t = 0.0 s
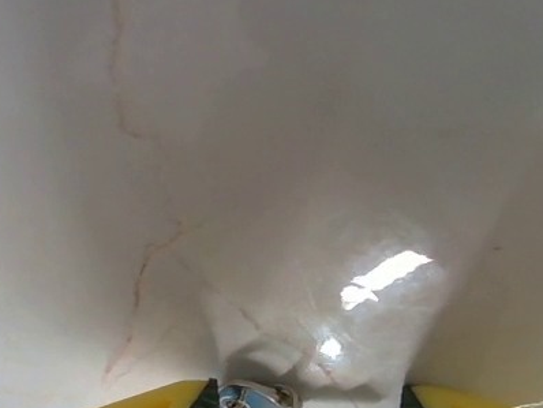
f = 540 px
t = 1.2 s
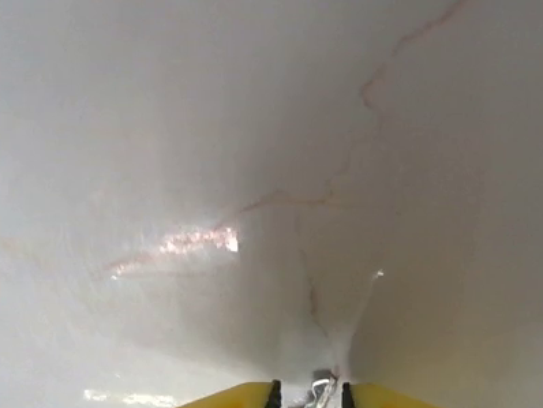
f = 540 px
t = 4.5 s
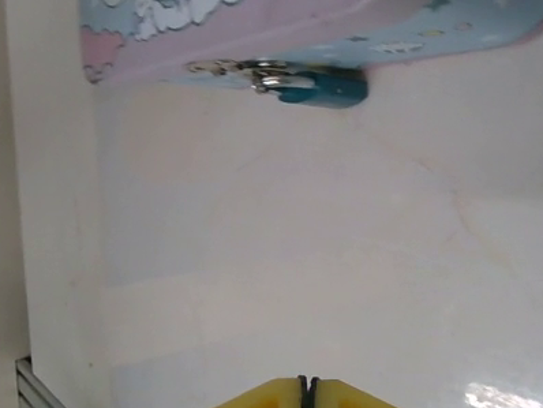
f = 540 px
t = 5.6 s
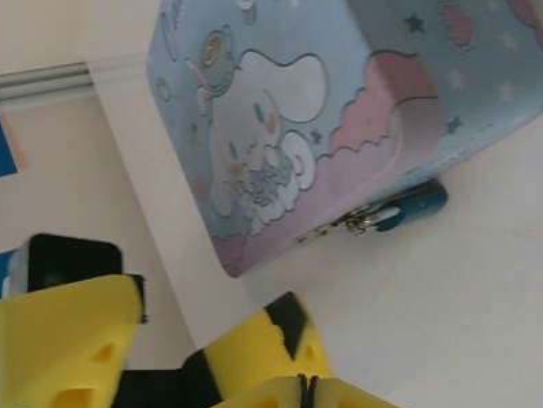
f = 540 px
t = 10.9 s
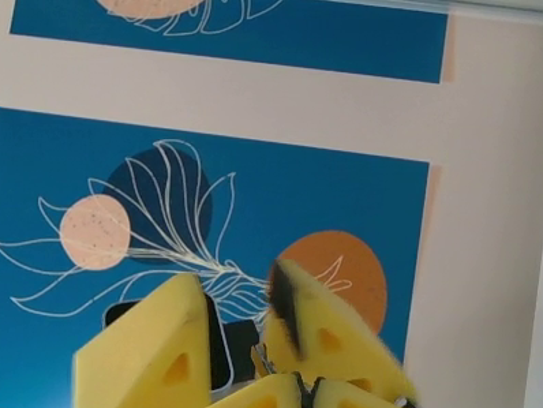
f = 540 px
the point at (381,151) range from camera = 707 mm
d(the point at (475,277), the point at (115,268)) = 479 mm
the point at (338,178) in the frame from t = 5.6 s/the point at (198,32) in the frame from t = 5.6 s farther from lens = the point at (198,32) in the frame from t = 5.6 s
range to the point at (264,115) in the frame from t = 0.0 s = 70 mm
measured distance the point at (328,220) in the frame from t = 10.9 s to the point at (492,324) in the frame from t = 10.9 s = 247 mm
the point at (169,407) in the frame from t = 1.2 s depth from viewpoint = 112 mm
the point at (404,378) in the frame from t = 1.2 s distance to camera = 92 mm
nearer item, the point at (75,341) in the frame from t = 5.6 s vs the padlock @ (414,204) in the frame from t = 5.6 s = the point at (75,341) in the frame from t = 5.6 s
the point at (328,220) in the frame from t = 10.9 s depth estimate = 707 mm
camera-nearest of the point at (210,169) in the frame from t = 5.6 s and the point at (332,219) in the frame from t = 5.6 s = the point at (332,219) in the frame from t = 5.6 s
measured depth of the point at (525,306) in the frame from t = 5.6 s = 209 mm
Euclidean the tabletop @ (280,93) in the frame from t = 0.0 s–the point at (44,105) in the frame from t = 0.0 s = 35 mm
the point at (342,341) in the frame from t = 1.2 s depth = 92 mm
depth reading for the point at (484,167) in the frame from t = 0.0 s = 66 mm
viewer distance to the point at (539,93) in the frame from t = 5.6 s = 165 mm
